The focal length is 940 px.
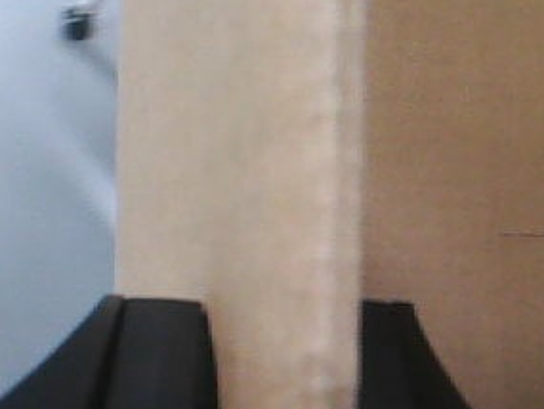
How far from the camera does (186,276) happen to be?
141 mm

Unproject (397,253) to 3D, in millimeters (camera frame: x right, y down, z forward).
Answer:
(45, 17, 343)

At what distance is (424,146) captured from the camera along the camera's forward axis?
0.349 m

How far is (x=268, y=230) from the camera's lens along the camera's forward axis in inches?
4.21

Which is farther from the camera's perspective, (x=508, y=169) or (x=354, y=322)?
(x=508, y=169)

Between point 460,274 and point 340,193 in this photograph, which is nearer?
point 340,193

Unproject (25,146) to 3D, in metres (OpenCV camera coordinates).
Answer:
(-0.358, -0.085, 1.350)

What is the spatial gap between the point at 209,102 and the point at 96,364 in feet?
0.170

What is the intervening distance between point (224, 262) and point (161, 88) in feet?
0.232

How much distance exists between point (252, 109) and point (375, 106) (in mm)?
234

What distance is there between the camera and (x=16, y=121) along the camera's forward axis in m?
1.351

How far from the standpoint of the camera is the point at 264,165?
0.111 meters

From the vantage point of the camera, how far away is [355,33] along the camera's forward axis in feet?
0.331

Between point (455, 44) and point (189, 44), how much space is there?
217 mm

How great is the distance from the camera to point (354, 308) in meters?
0.096

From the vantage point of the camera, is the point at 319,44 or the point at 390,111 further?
the point at 390,111

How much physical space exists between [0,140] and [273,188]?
1.300m

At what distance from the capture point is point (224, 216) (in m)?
0.125

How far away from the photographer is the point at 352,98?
9.9cm

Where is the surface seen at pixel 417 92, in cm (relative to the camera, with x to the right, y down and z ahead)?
(5.4, -4.2, 34.9)

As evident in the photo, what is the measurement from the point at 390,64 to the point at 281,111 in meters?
0.249
